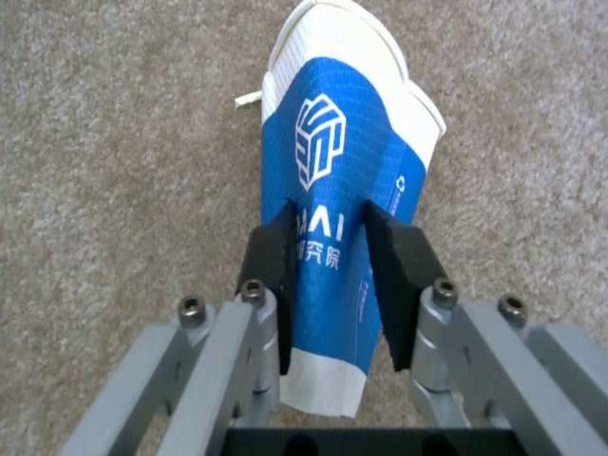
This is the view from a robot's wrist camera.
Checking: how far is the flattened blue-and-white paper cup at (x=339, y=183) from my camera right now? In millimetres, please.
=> ~124 mm
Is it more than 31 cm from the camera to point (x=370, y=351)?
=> Nope
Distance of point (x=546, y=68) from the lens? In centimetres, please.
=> ~18.1 cm
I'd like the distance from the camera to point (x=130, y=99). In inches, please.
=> ~6.8 in
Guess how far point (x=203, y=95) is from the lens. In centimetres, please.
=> ~17.5 cm
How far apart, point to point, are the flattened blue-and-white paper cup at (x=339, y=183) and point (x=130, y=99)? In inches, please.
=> ~5.1 in
